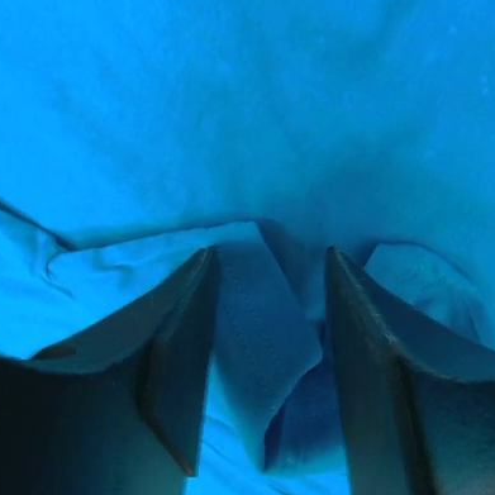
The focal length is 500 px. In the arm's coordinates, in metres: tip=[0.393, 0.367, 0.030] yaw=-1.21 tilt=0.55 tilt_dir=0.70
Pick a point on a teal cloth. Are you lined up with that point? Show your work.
Teal cloth: at (258, 319)
Spot straight below the gripper: (278, 242)
Error right in the image ≈ -0.004 m
Error up in the image ≈ -0.021 m
Image right, in the arm's axes = (cos(yaw), sin(yaw)) = (cos(-1.21), sin(-1.21)) = (0.353, -0.936)
Image up, in the arm's axes = (-sin(yaw), cos(yaw)) = (0.936, 0.353)
Move = error right × image right + error up × image up = -0.004 × (0.353, -0.936) + (-0.021) × (0.936, 0.353) = (-0.021, -0.004) m
Target = tip + move = (0.393, 0.367) + (-0.021, -0.004) = (0.372, 0.363) m
Distance to move = √((-0.021)² + (-0.004)²) = 0.021 m
Lined up (within 0.02 m)? 0.021 ≥ 0.02, so no
